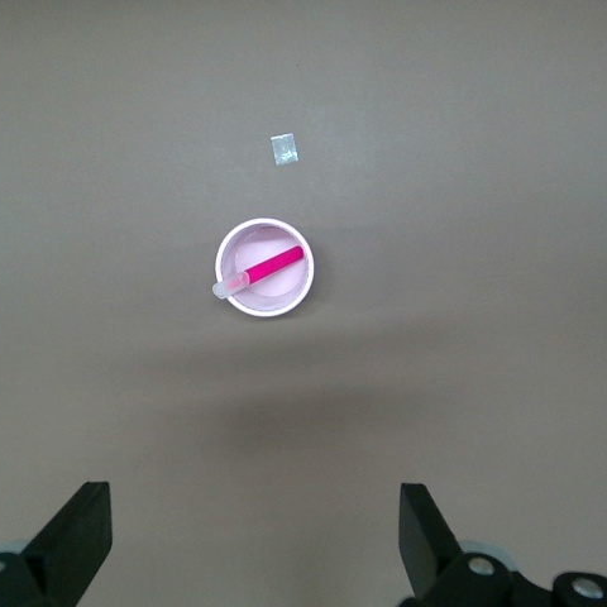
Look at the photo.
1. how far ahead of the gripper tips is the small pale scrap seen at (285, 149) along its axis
approx. 0.372 meters
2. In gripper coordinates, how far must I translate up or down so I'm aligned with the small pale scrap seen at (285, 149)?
up: 0.199 meters
